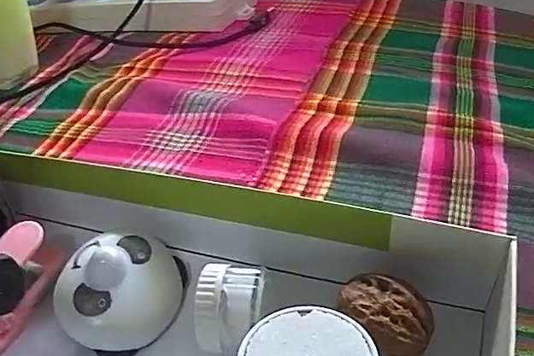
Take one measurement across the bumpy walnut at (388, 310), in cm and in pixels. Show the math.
Real span: about 2.9 cm
Edge pixels: (355, 277), (426, 348)
Span in pixels = sqrt((426 - 355)^2 + (348 - 277)^2) = 100 px
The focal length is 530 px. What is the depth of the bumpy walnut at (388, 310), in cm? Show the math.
Distance = focal length * real span / span in pixels = 530 * 2.9 / 100 = 15.4 cm
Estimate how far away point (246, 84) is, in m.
0.288
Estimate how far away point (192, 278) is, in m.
0.183
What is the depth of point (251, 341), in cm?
12.7
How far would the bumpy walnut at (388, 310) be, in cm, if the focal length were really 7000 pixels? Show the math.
Distance = focal length * real span / span in pixels = 7000 * 2.9 / 100 = 203.0 cm
